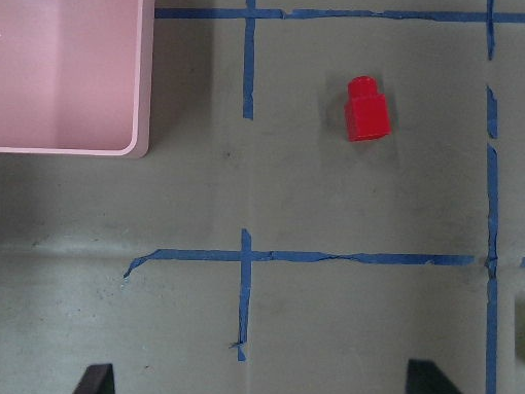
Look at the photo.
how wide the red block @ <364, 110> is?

1.5 in

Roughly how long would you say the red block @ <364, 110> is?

2.5 in

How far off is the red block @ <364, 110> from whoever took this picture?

17.2 in

